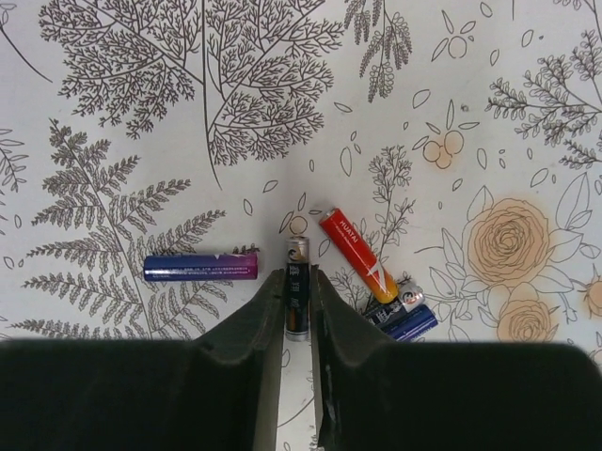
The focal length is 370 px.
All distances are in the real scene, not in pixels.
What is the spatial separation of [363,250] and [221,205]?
0.06 m

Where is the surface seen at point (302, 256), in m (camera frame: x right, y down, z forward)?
(0.000, 0.011, 0.143)

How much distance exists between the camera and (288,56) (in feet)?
0.46

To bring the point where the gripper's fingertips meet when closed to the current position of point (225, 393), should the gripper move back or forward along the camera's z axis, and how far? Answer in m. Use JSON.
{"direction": "back", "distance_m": 0.103}

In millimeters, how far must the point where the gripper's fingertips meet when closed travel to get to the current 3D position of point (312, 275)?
16

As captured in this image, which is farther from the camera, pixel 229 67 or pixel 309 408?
pixel 309 408

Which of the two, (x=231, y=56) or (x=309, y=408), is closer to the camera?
(x=231, y=56)

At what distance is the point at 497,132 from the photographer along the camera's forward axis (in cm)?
15.2

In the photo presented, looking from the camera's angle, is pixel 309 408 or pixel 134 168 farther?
pixel 309 408

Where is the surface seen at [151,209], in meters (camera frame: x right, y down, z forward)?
(-0.058, -0.008, 0.144)

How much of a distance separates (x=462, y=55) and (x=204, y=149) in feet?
0.35

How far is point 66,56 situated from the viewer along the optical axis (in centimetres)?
13.3

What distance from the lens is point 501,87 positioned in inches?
5.86

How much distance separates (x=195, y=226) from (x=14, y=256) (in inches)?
2.78

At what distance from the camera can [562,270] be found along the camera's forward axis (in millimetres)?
164

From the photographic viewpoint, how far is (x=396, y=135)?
14.8 cm

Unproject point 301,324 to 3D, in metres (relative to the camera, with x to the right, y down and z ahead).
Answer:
(0.000, 0.038, 0.147)

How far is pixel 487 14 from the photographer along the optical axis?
0.14m

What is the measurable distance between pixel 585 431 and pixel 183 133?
14.0 centimetres

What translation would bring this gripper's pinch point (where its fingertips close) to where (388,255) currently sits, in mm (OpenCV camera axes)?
(38, -8, 6)

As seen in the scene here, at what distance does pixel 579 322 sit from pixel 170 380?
0.652 ft

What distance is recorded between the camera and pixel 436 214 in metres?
0.15

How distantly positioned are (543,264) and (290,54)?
141mm

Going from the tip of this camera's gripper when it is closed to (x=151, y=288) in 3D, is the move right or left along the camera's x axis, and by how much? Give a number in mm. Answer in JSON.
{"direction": "left", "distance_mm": 59}

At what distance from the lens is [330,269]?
0.15 meters
